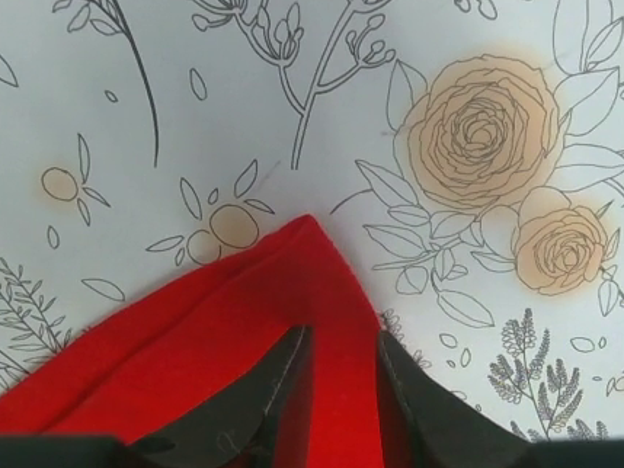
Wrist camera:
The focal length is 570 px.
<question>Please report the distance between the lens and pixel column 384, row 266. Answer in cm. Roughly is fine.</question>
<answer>15 centimeters.</answer>
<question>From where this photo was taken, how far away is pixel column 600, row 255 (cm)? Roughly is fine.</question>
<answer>15 centimeters.</answer>
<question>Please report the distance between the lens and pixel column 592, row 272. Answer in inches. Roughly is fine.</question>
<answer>6 inches.</answer>
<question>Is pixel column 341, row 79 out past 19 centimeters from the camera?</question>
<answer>Nope.</answer>
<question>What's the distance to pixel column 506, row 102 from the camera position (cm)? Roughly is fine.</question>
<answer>14 centimeters.</answer>
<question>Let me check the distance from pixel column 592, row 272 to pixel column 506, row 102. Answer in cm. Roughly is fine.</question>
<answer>6 centimeters.</answer>
